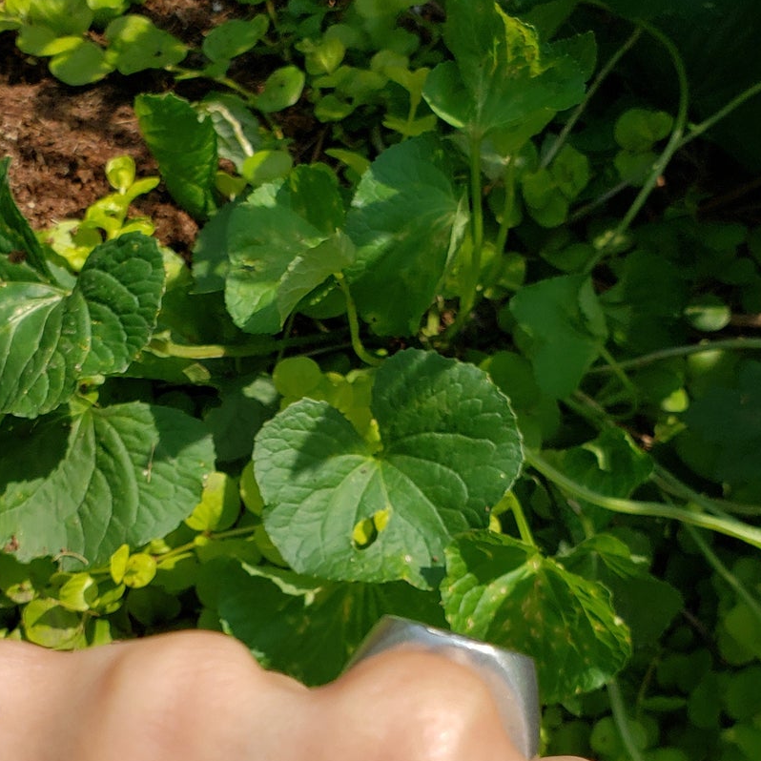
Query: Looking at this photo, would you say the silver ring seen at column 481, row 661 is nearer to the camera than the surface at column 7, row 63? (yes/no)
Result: Yes
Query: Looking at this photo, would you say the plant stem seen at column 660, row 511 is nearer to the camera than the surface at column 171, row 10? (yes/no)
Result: Yes
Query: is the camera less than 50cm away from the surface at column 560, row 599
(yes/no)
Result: Yes
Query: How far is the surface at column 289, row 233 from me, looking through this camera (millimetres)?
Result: 339mm
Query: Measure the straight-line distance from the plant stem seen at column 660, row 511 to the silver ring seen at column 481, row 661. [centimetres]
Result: 10.8cm
